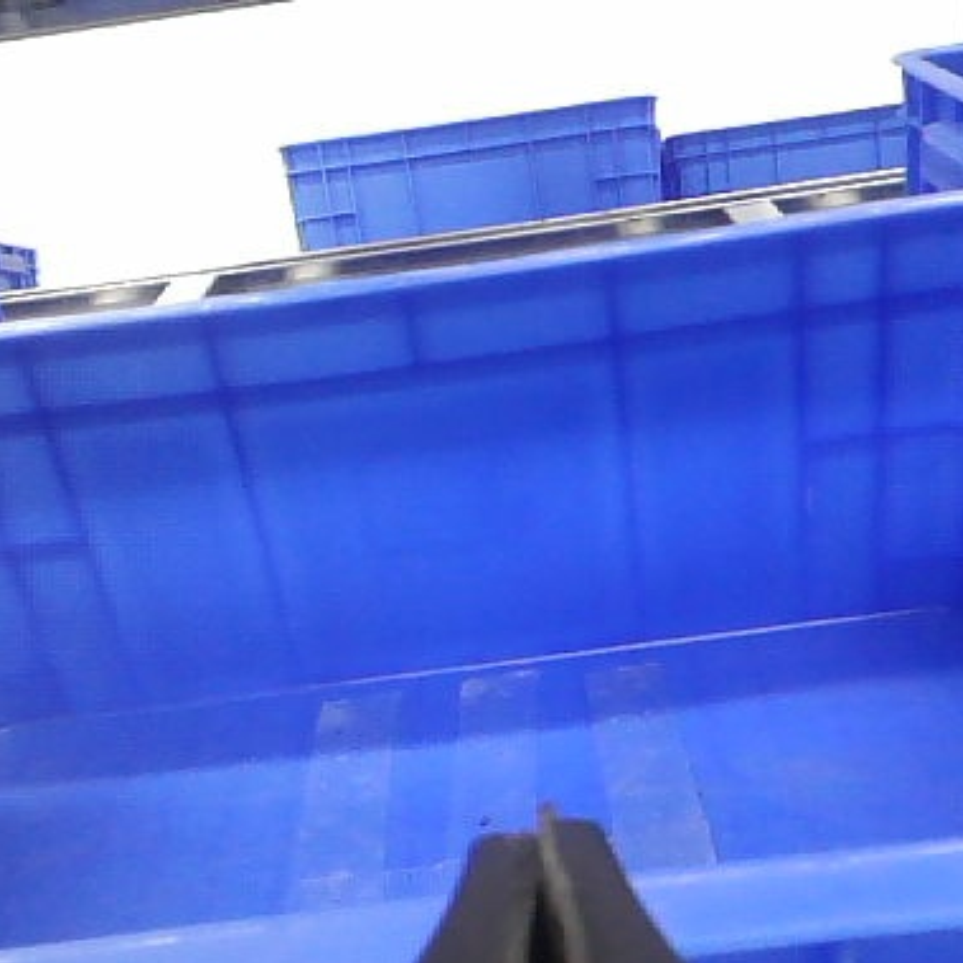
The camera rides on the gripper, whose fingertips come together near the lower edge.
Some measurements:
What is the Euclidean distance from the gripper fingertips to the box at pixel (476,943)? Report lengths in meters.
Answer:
Approximately 0.027 m
